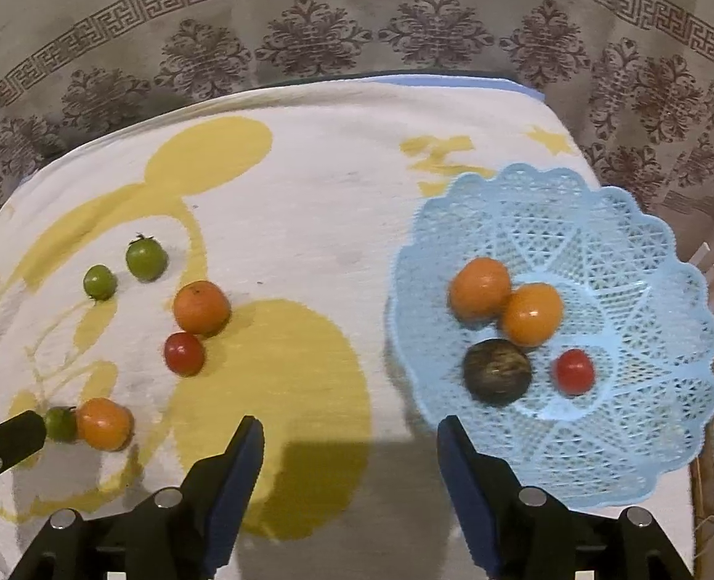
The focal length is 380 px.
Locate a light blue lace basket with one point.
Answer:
[628, 272]

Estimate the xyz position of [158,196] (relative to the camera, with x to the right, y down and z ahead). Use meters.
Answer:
(-0.198, -0.098, 0.337)

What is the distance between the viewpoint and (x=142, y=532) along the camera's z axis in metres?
0.056

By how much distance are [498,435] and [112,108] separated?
0.630 m

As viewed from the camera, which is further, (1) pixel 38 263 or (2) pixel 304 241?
(1) pixel 38 263

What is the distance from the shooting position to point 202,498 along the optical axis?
0.072 meters

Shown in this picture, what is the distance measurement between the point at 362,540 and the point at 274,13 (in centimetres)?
52.4

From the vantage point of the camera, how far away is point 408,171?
306 mm

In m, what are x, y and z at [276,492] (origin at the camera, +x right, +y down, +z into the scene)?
(-0.047, 0.118, 0.196)

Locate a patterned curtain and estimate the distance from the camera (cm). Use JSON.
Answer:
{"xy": [351, 29], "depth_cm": 40.2}

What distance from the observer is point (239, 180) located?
334 mm

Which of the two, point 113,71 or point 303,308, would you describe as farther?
point 113,71

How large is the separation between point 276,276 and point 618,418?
0.253 meters

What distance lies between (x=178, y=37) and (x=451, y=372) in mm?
509

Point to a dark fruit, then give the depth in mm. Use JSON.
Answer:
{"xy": [496, 369], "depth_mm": 190}

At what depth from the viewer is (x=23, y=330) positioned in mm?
272

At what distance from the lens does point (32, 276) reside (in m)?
0.302

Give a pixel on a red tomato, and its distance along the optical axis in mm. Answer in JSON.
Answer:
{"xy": [574, 372], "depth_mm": 188}

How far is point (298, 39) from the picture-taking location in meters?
0.404

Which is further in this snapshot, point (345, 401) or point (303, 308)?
point (303, 308)

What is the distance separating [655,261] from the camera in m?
0.206
